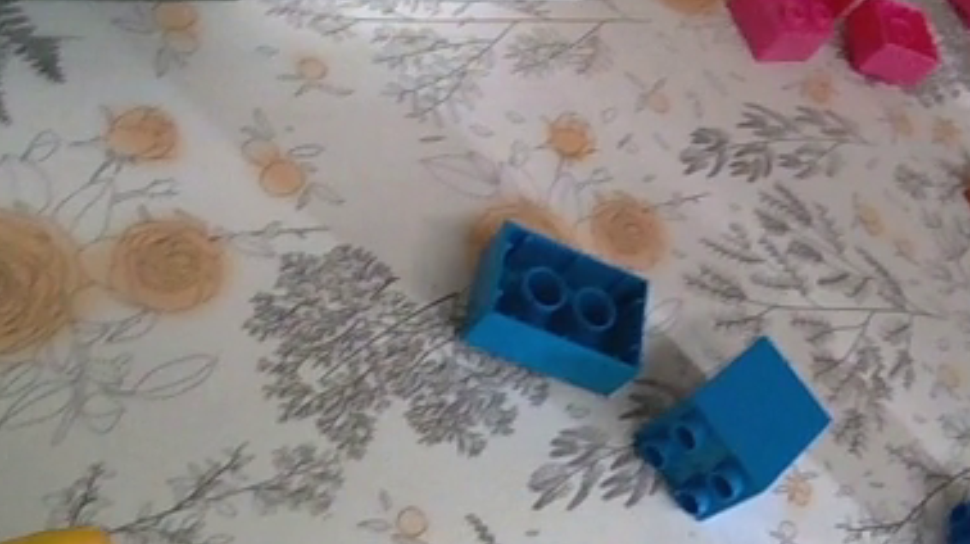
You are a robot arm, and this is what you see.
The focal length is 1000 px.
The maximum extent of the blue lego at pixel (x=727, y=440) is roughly 5cm.
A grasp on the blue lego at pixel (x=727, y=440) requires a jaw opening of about 3cm.
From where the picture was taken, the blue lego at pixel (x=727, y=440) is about 27cm away.
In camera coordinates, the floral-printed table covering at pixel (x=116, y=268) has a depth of 25cm.
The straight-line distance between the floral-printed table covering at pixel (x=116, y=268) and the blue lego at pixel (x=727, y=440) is 16cm.
